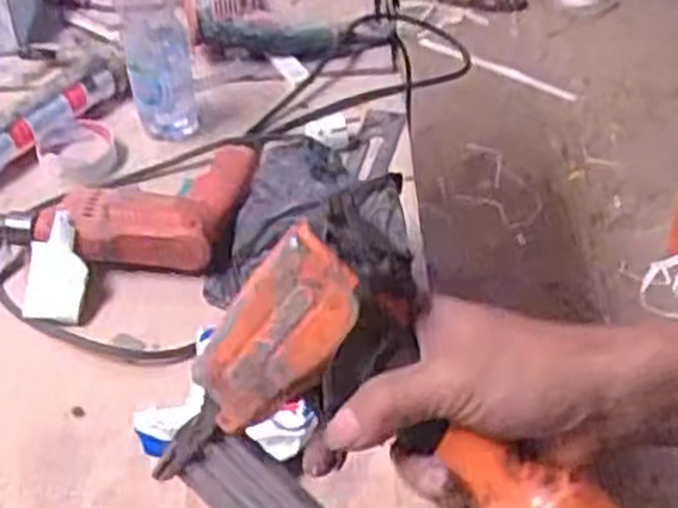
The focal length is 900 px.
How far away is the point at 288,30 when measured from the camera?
107.9 centimetres

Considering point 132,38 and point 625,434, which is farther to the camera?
point 132,38

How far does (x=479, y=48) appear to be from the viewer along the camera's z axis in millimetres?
2854

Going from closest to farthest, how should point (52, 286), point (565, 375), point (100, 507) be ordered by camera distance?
point (565, 375) → point (100, 507) → point (52, 286)

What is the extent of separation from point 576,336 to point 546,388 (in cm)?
3.6

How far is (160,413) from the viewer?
70.5 cm

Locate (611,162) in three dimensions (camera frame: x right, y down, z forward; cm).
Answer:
(61.3, -20.7, 207.1)

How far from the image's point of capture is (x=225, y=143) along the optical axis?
930 mm

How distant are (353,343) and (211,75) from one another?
27.16 inches

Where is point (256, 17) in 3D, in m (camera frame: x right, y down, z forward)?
(-0.098, -0.279, 1.062)

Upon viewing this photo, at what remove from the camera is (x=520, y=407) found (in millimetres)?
377

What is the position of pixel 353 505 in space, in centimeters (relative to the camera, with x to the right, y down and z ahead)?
(1.0, 17.6, 63.3)

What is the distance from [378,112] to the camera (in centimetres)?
98.7

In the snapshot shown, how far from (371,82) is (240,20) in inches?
6.71

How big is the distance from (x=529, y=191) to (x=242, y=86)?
110.3 centimetres

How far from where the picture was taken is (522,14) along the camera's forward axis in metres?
2.794

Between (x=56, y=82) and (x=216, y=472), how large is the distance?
72.4 cm

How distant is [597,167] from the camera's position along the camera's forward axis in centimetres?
204.6

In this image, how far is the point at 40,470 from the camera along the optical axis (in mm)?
698

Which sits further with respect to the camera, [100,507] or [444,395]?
[100,507]

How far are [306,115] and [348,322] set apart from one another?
0.612 m

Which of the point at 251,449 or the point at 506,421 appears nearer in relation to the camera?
the point at 506,421

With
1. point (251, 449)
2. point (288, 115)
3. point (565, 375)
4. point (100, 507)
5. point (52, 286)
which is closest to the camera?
point (565, 375)
